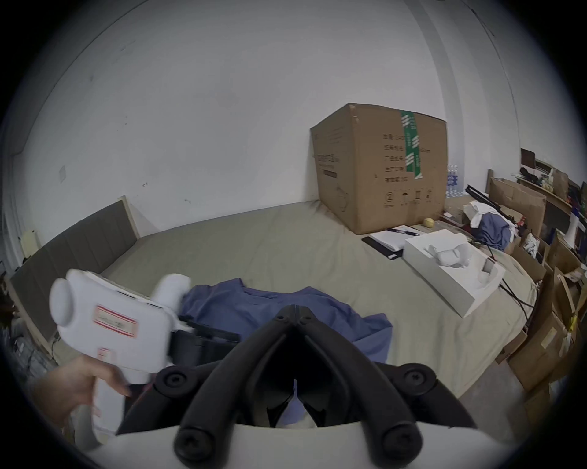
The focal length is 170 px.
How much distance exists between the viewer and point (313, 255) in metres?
0.563

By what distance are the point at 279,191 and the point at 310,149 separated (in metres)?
0.351

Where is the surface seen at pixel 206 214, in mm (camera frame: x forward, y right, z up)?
(1126, -612, 146)

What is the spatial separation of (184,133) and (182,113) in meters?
0.149

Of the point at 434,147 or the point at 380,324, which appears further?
the point at 434,147

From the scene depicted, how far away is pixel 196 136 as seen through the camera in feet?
2.958

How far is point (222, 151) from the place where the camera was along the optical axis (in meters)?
0.973

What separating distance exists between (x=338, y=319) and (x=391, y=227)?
0.511 m

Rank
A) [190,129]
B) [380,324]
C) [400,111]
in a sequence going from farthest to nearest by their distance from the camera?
[190,129], [400,111], [380,324]

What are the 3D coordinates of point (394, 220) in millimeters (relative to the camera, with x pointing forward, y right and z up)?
(646, 420, 60)

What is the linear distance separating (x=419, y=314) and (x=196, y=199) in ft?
4.271

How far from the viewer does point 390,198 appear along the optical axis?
0.603 metres

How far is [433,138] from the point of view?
1.660ft

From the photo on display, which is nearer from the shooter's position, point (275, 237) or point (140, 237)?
point (275, 237)

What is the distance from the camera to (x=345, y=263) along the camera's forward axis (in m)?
0.498

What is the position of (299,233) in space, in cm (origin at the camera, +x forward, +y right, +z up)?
(72.2, 2.7, 0.5)

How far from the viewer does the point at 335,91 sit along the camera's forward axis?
877 mm

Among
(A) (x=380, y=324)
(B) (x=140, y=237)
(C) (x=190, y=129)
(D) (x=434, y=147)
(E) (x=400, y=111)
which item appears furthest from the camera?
(B) (x=140, y=237)

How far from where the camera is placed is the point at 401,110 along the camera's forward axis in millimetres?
461

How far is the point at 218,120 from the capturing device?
2.893ft

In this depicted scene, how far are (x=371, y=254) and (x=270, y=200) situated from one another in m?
0.809

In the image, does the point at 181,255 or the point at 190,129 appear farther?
the point at 190,129

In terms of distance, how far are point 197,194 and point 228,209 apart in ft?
0.810
